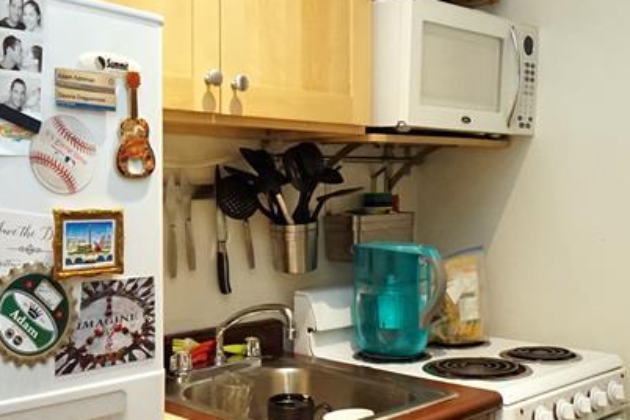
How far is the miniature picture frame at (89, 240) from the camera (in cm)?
79.4
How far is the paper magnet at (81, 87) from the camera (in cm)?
79.0
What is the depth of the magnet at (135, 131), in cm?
81.8
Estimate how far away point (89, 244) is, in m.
0.79
